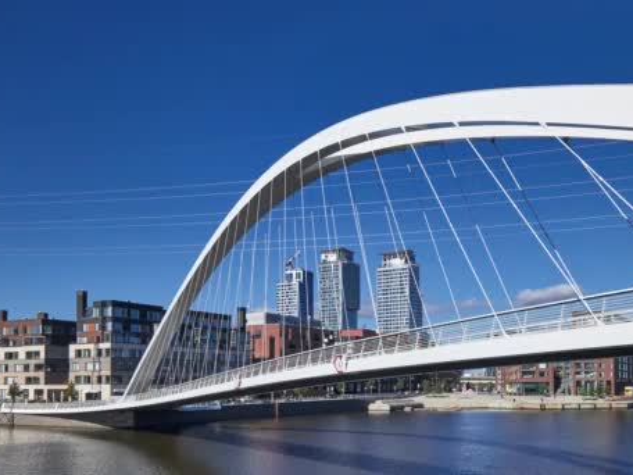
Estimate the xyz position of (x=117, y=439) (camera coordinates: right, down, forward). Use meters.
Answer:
(-10.83, 10.99, 47.26)

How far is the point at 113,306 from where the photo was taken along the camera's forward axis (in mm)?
80135

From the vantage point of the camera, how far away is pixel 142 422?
52.6 meters

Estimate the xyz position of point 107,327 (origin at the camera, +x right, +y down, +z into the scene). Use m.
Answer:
(-19.14, 8.21, 79.64)

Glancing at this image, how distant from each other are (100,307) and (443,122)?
63.0m

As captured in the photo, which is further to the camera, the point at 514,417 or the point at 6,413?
the point at 514,417

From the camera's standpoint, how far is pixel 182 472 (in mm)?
34022

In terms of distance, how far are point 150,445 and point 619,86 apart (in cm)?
3465

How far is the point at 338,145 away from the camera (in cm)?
3027

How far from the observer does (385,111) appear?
2589 centimetres

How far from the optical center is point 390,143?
90.9ft

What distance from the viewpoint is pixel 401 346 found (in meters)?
22.8

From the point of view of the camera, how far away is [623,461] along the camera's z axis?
1374 inches

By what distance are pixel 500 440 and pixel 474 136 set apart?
2883 cm

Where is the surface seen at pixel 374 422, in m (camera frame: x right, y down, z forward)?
(4.49, 14.42, 67.09)

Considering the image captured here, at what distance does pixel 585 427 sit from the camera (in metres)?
58.9

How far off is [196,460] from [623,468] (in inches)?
698

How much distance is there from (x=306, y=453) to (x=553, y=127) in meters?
26.6

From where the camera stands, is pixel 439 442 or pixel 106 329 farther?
pixel 106 329

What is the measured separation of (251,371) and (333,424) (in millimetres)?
34122

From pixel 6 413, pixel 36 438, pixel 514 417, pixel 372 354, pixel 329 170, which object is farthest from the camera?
pixel 514 417

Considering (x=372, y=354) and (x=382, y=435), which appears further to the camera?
(x=382, y=435)

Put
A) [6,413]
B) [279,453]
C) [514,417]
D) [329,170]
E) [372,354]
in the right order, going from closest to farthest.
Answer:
1. [372,354]
2. [329,170]
3. [279,453]
4. [6,413]
5. [514,417]
